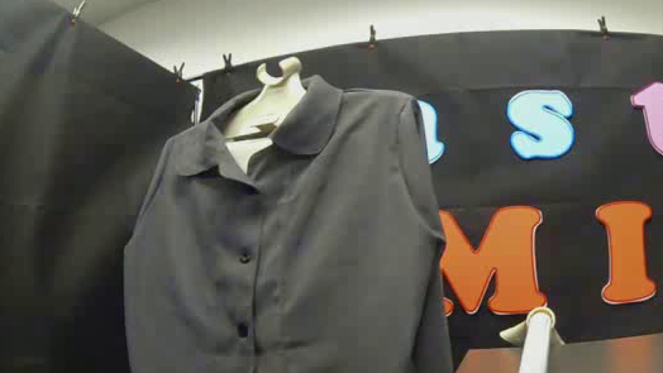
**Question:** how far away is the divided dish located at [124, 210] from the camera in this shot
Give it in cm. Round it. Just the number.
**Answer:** No divided dish in this image.

**Question:** Can you tell if the spot at [435, 114] is closer to the camera than the spot at [613, 287]? Answer yes or no.
**Answer:** No.

**Question:** The spot at [642, 103] — depth in cm? Round it. Just the number.
**Answer:** 99

**Question:** Camera-to-shirt located at [282, 301] range in cm? Round it. Just the number.
**Answer:** 46

